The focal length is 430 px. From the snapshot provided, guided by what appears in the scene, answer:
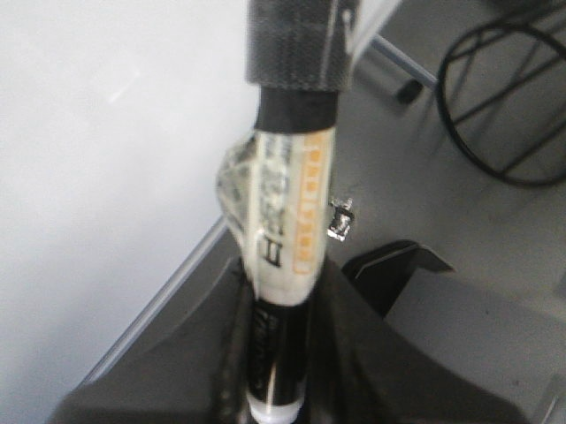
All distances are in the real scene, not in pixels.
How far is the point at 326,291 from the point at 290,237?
0.016 meters

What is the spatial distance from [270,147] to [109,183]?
0.722 feet

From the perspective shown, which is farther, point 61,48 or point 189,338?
point 61,48

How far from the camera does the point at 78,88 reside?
235mm

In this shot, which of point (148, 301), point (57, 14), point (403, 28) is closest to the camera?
point (57, 14)

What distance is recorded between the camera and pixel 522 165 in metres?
1.212

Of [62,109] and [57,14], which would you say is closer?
[57,14]

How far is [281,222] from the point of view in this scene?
0.091 metres

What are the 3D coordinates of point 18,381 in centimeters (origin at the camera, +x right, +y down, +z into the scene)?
(-17.7, 12.6, 29.1)

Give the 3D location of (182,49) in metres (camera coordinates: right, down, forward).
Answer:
(-0.063, -0.090, 0.273)

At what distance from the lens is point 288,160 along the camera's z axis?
0.276 ft

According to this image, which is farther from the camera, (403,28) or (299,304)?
(403,28)

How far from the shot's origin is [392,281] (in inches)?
37.22

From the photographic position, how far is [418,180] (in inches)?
45.55

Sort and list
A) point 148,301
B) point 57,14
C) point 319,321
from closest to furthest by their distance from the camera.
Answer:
point 319,321 → point 57,14 → point 148,301

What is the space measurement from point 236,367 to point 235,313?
0.017m

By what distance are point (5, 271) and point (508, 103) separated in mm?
1312

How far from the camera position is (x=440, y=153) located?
3.878ft

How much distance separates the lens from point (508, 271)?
1144 mm

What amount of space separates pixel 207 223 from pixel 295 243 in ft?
0.944

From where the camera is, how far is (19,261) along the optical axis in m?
0.253

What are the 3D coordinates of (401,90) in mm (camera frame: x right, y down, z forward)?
(323, -279, 1189)
